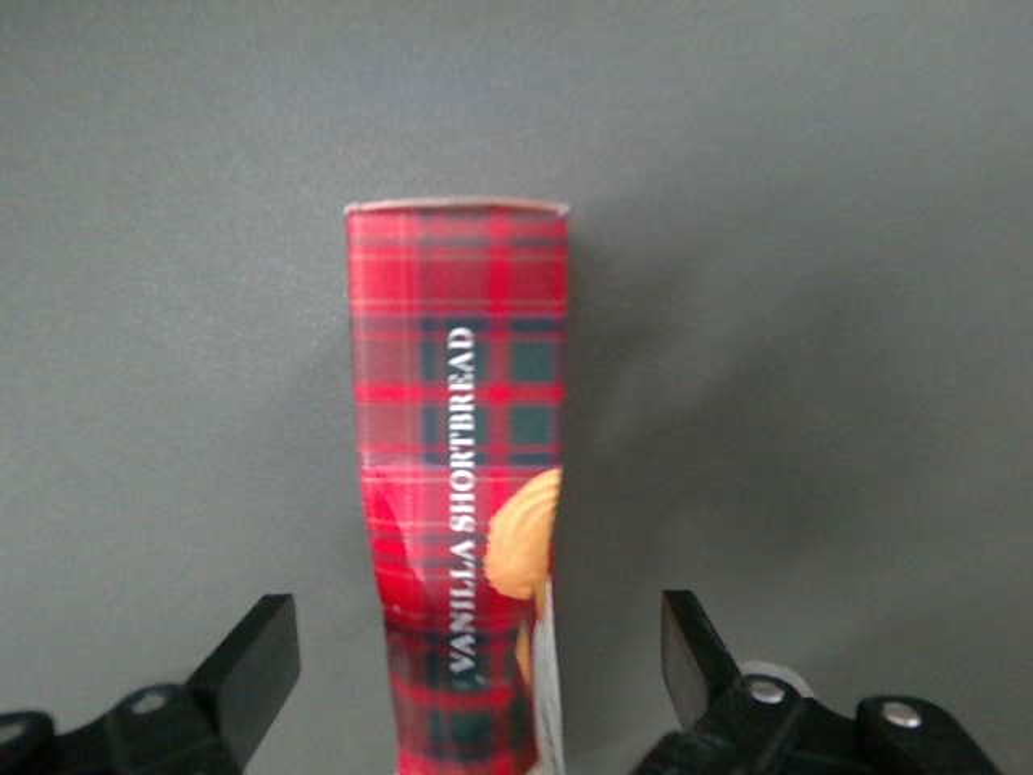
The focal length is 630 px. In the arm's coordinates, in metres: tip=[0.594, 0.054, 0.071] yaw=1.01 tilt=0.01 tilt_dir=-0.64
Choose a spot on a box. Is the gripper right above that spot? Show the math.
Box: at (459, 483)
Spot straight below the gripper: (474, 596)
Offset right in the picture ≈ -0.001 m
Offset up in the picture ≈ 0.039 m
Picture right, in the arm's axes = (cos(yaw), sin(yaw)) = (cos(1.01), sin(1.01)) = (0.532, 0.847)
Picture up, in the arm's axes = (-sin(yaw), cos(yaw)) = (-0.847, 0.532)
Move = offset right × picture right + offset up × picture up = -0.001 × (0.532, 0.847) + 0.039 × (-0.847, 0.532) = (-0.034, 0.020) m
New position = tip + move = (0.594, 0.054) + (-0.034, 0.020) = (0.560, 0.074) m
Length of the move = √((-0.034)² + 0.020²) = 0.039 m
Lined up (within 0.02 m)? 0.039 ≥ 0.02, so no
